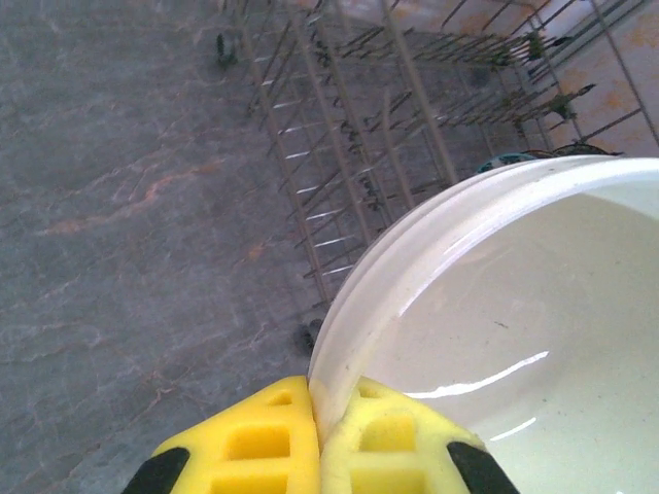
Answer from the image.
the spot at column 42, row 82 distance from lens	37.1 cm
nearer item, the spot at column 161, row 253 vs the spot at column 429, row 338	The spot at column 429, row 338
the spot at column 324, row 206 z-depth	46.3 cm
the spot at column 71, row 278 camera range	33.6 cm
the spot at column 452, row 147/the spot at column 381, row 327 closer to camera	The spot at column 381, row 327
